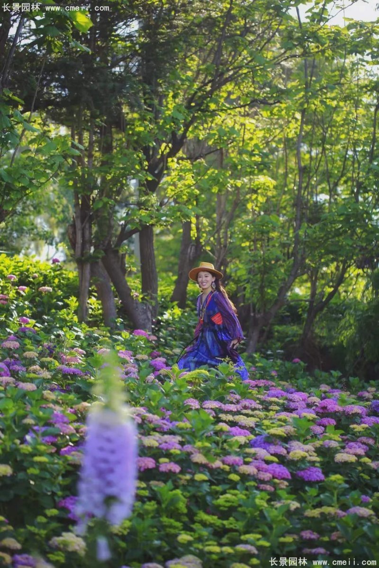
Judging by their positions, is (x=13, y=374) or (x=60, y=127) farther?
(x=60, y=127)

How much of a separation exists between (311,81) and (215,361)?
495 cm

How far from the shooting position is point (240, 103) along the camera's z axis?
40.3ft

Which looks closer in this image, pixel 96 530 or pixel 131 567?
pixel 96 530

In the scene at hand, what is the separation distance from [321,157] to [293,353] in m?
3.26

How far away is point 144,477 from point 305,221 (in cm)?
776

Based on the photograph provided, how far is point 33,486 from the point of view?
4.14 meters

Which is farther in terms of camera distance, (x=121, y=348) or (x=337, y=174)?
(x=337, y=174)

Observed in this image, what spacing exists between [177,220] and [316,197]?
346 centimetres

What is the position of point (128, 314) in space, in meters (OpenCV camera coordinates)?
(-0.96, 0.48, 11.27)

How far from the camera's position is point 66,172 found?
31.5 feet

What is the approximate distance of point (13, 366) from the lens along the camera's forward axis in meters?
6.05

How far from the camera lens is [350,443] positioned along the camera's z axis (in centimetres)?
548

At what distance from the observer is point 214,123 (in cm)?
1212

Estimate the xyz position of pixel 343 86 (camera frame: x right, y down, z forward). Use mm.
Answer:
(2664, -3415, 12391)

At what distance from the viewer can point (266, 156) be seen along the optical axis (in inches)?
430

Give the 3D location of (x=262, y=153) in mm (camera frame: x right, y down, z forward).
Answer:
(1091, -1961, 10727)

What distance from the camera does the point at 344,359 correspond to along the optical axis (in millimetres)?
11586

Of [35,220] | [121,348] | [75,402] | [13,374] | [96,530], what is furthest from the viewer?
[35,220]

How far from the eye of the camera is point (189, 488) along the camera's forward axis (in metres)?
4.45

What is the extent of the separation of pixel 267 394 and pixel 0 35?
15.1ft

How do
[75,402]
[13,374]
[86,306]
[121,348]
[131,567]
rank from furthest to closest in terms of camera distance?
[86,306]
[121,348]
[13,374]
[75,402]
[131,567]

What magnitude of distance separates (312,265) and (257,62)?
3205 millimetres
